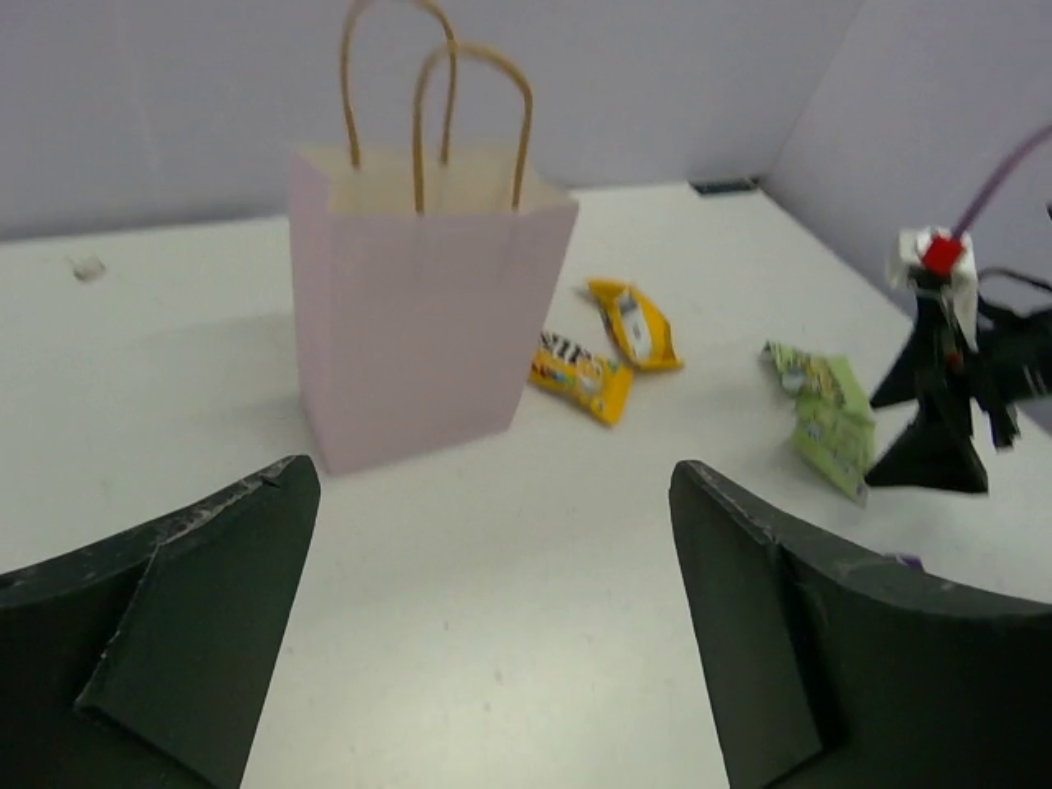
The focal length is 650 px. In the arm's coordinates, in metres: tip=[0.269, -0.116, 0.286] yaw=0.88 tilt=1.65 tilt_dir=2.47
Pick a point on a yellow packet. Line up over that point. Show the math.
Yellow packet: pixel (564, 369)
Where the gripper would land: (398, 779)
Error right in the image ≈ 0.099 m
Error up in the image ≈ 0.312 m
Image right, in the arm's axes = (cos(yaw), sin(yaw)) = (cos(0.88), sin(0.88)) = (0.637, 0.771)
Image up, in the arm's axes = (-sin(yaw), cos(yaw)) = (-0.771, 0.637)
Move = error right × image right + error up × image up = 0.099 × (0.637, 0.771) + 0.312 × (-0.771, 0.637) = (-0.177, 0.275) m
New position = tip + move = (0.269, -0.116) + (-0.177, 0.275) = (0.092, 0.159) m
Length of the move = √((-0.177)² + 0.275²) = 0.327 m
Lined up before moving (within 0.02 m)? 0.327 ≥ 0.02, so no
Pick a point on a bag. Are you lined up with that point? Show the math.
Bag: pixel (429, 262)
Where the gripper would land: (398, 779)
Error right in the image ≈ -0.025 m (measured parallel to the ground, though from here the point appears right of the landing spot)
Error up in the image ≈ 0.213 m
Image right, in the arm's axes = (cos(yaw), sin(yaw)) = (cos(0.88), sin(0.88)) = (0.637, 0.771)
Image up, in the arm's axes = (-sin(yaw), cos(yaw)) = (-0.771, 0.637)
Move = error right × image right + error up × image up = -0.025 × (0.637, 0.771) + 0.213 × (-0.771, 0.637) = (-0.180, 0.116) m
New position = tip + move = (0.269, -0.116) + (-0.180, 0.116) = (0.089, 0.000) m
Length of the move = √((-0.180)² + 0.116²) = 0.214 m
Lined up (within 0.02 m)? 0.214 ≥ 0.02, so no
